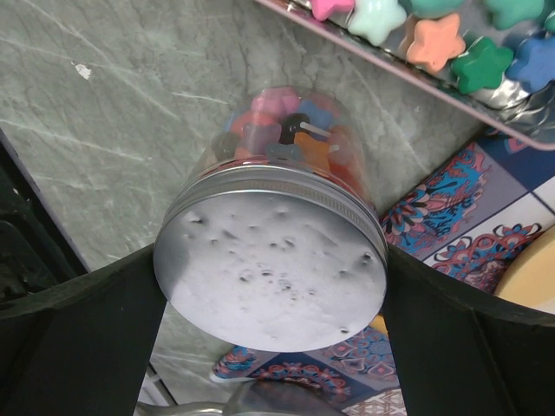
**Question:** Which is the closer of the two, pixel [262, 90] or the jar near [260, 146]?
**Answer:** The jar near [260, 146].

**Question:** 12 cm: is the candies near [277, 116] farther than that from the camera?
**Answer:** Yes.

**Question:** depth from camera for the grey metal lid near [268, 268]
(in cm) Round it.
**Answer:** 11 cm.

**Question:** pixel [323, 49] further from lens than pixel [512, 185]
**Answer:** No.

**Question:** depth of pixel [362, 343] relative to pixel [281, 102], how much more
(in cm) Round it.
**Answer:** 15 cm.

